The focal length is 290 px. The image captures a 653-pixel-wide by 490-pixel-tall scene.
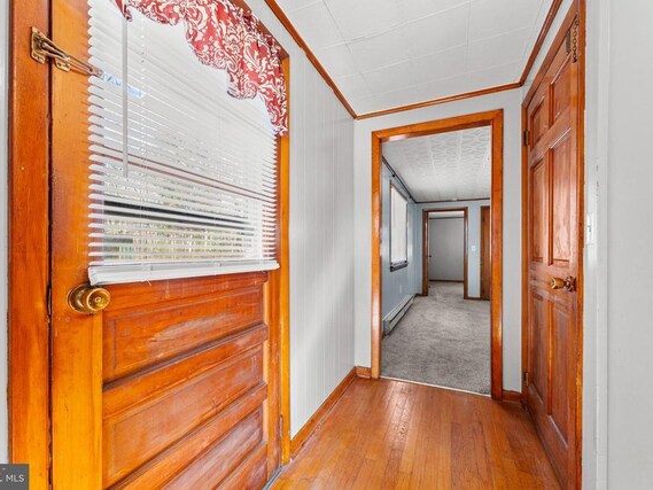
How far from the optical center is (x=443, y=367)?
2.84m

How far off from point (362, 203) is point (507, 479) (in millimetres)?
2021

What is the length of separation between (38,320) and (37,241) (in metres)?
0.17

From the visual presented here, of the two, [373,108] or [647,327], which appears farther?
[373,108]

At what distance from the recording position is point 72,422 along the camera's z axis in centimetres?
67

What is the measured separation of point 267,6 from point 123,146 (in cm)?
112

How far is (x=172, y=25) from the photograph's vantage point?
910mm

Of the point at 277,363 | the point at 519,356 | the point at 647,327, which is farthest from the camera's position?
the point at 519,356

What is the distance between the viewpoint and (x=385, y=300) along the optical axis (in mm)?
3908

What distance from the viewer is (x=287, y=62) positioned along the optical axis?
1578 mm

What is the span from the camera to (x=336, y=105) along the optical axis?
2.26 metres

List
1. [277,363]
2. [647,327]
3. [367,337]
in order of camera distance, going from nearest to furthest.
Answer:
[647,327]
[277,363]
[367,337]

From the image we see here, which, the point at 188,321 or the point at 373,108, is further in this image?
the point at 373,108

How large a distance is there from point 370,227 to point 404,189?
3.33 meters

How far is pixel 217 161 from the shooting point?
3.65 feet

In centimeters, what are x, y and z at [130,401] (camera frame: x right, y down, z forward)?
(-56, 45, 82)

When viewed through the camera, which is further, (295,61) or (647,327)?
(295,61)

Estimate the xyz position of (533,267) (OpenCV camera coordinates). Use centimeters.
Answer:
(134, 15, 196)

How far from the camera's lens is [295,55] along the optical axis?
5.45 feet

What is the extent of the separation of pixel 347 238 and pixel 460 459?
1613 millimetres

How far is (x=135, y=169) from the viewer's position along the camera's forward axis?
2.67ft

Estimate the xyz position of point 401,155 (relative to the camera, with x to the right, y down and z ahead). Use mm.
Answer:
(956, -1157, 3830)

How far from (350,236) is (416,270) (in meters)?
5.03
